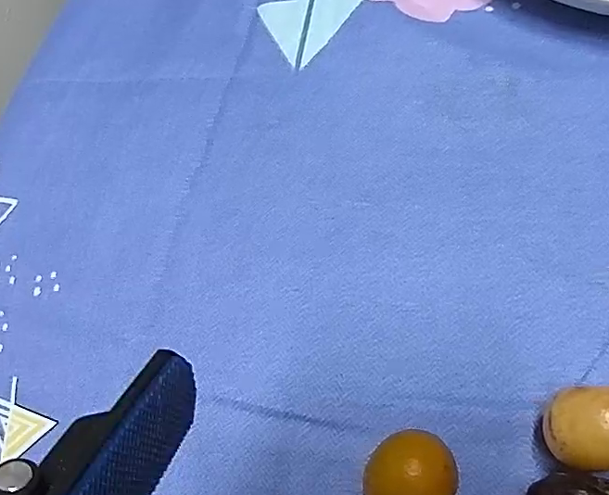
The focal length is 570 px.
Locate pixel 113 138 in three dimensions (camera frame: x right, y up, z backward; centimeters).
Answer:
(-12.7, 6.7, -35.3)

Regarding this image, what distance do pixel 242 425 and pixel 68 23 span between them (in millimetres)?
367

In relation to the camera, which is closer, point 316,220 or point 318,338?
point 318,338

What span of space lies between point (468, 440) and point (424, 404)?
0.03 metres

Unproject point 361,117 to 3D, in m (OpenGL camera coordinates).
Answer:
(0.030, 0.071, -0.304)

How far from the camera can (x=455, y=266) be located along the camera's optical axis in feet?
0.84

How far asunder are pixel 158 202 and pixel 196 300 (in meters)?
0.07

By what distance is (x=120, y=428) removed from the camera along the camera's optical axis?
0.301 feet

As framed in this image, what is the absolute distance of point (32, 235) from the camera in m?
0.34

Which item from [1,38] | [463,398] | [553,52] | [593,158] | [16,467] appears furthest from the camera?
[1,38]

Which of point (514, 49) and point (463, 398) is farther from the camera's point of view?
point (514, 49)

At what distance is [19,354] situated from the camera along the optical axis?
0.30 m

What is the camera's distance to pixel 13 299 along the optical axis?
1.047 ft

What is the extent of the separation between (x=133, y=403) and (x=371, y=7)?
0.31 m

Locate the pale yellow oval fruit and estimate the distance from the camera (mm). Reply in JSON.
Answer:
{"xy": [599, 427], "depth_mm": 176}

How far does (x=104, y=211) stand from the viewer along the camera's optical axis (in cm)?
32.8

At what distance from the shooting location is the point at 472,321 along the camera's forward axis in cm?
24.2

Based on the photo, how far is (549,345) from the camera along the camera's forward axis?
22.7 cm
